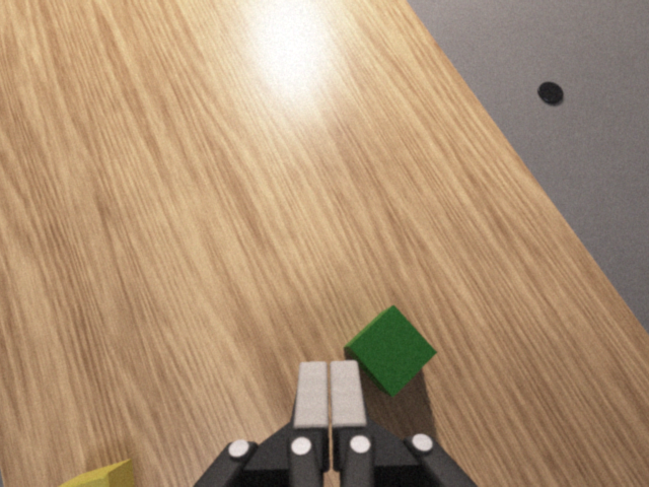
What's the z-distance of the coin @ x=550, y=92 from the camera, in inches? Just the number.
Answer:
9.9
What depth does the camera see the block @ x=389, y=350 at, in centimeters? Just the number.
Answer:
16.6
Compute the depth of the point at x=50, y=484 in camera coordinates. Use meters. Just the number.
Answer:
0.170
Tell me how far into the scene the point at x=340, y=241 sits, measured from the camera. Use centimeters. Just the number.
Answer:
21.3
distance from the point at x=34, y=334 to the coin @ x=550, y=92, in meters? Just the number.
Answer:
0.362
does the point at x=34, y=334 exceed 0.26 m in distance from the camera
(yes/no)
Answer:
no
